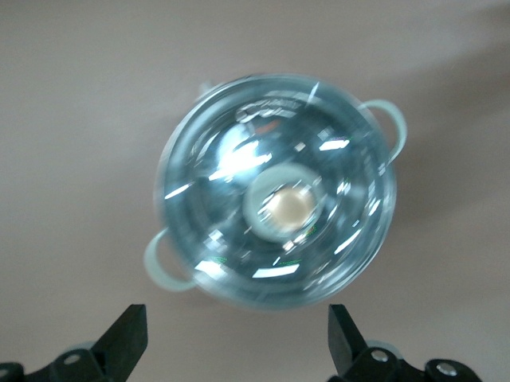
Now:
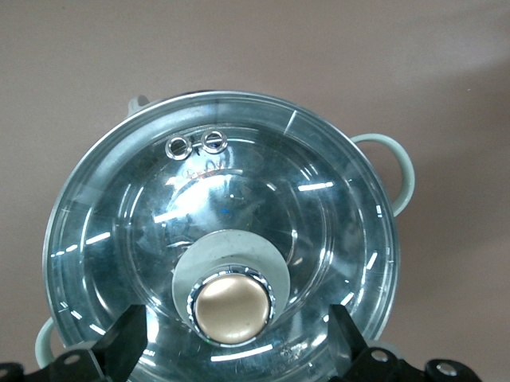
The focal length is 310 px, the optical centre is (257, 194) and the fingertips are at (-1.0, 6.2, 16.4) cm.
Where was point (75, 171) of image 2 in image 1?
[176, 134]
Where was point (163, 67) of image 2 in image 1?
[211, 58]
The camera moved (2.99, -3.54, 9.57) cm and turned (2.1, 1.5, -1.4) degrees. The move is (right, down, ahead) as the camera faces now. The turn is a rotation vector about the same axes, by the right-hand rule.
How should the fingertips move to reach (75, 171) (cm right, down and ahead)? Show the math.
Same point in image 1: (176, 134)
Lens distortion: small
With the camera's turn undone = (176, 134) rotated by (-2.1, -1.5, 1.4) degrees = (169, 143)
Shift in x = 169 - 75 = 94 px
Pixels from centre = 169 - 257 = -88 px
Depth = (focal length × move right - pixels from centre × move ahead) / shift = (310 × 2.99 - (-88) × 9.57) / 94 = (926.9 - (-842.16)) / 94 = 1769.06 / 94 = 18.8 cm
Right of the camera ≈ -11.2 cm
Down from the camera ≈ -1.4 cm
From the fingertips = (right, down, depth) - fingertips = (-11.2, -1.4, 18.8) - (-1.0, 6.2, 16.4) = (-10.2, -7.6, 2.4) cm
If I closed now, would that point be between the fingertips? no
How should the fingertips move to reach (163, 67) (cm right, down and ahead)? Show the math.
Same point in image 1: (211, 58)
Lens distortion: small
With the camera's turn undone = (211, 58) rotated by (-2.1, -1.5, 1.4) degrees = (207, 70)
Shift in x = 207 - 163 = 44 px
Pixels from centre = 207 - 257 = -50 px
Depth = (focal length × move right - pixels from centre × move ahead) / shift = (310 × 2.99 - (-50) × 9.57) / 44 = (926.9 - (-478.5)) / 44 = 1405.4 / 44 = 31.9 cm
Right of the camera ≈ -9.7 cm
Down from the camera ≈ -13.2 cm
From the fingertips = (right, down, depth) - fingertips = (-9.7, -13.2, 31.9) - (-1.0, 6.2, 16.4) = (-8.7, -19.4, 15.5) cm
If I closed now, would that point be between the fingertips? no
